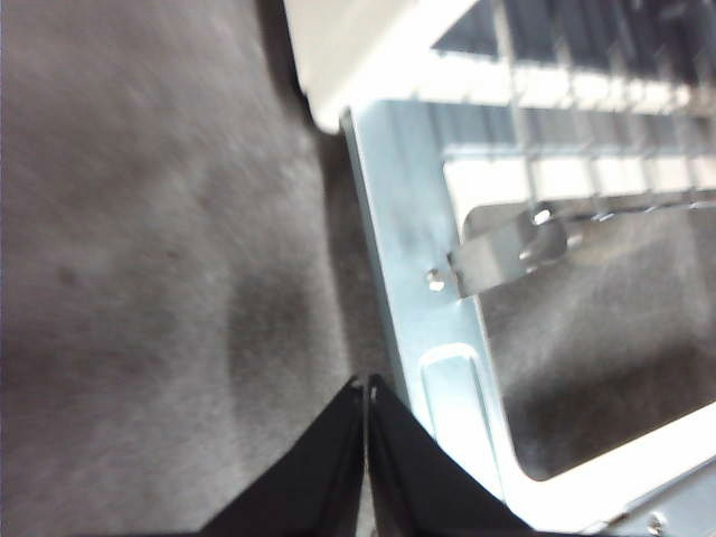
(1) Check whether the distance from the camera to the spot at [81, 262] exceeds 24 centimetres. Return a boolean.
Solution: False
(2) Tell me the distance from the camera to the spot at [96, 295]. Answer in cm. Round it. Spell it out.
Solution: Fifteen centimetres
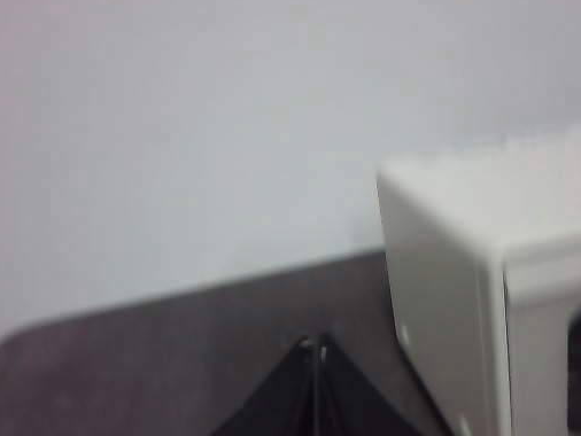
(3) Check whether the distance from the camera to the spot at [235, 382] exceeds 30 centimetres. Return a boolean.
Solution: True
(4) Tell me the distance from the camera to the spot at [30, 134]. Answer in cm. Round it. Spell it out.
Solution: Sixty-eight centimetres
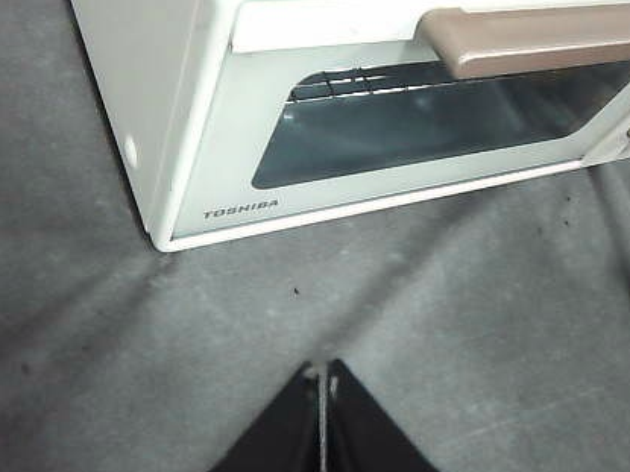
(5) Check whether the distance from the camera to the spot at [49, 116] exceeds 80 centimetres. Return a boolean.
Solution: False
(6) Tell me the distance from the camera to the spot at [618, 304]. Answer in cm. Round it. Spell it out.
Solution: Forty-seven centimetres
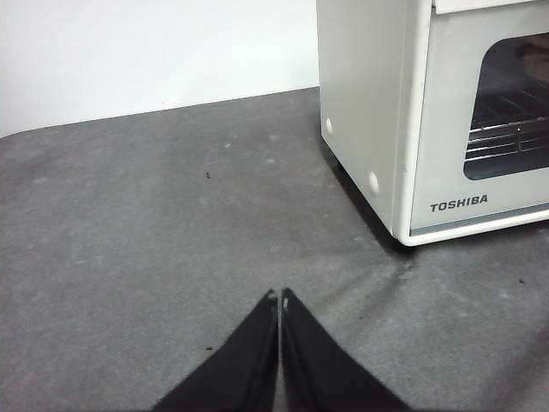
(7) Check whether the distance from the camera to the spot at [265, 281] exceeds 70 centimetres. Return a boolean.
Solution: False
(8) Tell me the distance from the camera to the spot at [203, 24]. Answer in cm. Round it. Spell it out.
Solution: Sixty-four centimetres
